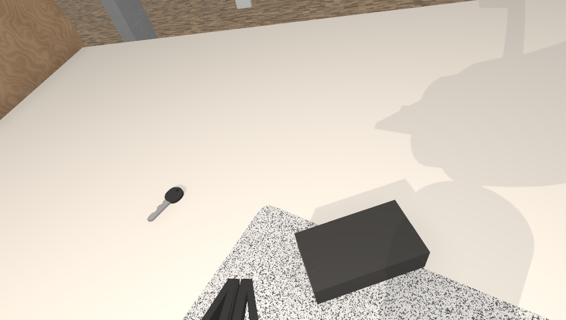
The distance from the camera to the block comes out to 0.254 m.
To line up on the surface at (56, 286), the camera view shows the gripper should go down.
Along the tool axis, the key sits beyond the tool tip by 0.216 m.
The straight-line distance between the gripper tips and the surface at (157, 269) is 0.208 m.
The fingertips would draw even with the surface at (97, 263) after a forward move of 0.159 m.
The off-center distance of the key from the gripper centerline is 0.119 m left.
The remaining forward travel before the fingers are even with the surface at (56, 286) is 0.143 m.
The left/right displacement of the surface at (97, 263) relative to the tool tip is 0.180 m left.
